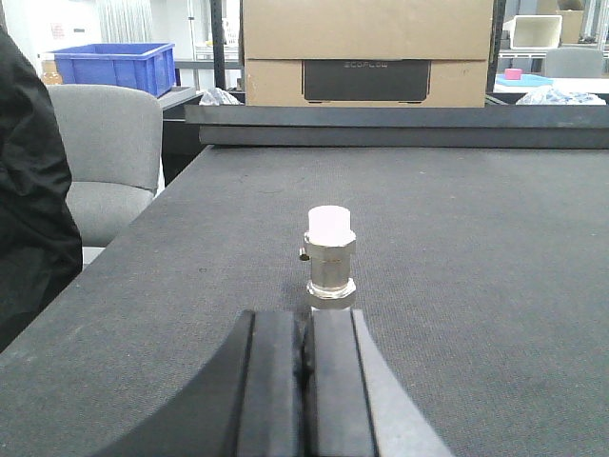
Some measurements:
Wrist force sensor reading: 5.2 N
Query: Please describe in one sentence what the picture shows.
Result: A small, pale metallic fitting stands on a dark tabletop in front of a dark gripper, with a chair, a cardboard box and a blue bin in the background.
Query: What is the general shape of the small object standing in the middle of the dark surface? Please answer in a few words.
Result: Roughly cylindrical
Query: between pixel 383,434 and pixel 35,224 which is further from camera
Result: pixel 35,224
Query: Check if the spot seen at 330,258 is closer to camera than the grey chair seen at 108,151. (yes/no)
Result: Yes.
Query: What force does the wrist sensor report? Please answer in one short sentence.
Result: The wrist sensor reports a force of 5.2 N.
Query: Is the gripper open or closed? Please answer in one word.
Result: Closed
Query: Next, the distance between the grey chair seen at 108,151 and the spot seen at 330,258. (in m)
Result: 1.048
